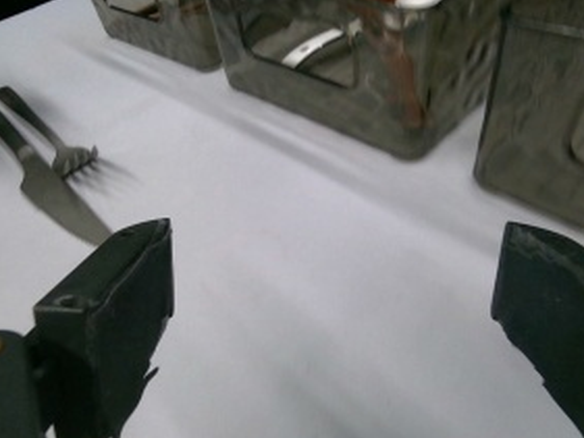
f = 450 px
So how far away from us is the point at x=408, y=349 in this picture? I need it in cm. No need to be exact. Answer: approximately 16 centimetres
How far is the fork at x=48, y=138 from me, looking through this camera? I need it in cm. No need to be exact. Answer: approximately 29 centimetres
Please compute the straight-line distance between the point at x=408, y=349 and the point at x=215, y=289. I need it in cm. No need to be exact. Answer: approximately 8 centimetres
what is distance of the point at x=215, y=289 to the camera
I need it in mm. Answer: approximately 188 millimetres
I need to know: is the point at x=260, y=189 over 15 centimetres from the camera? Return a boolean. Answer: true
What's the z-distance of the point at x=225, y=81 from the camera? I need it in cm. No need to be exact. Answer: approximately 31 centimetres
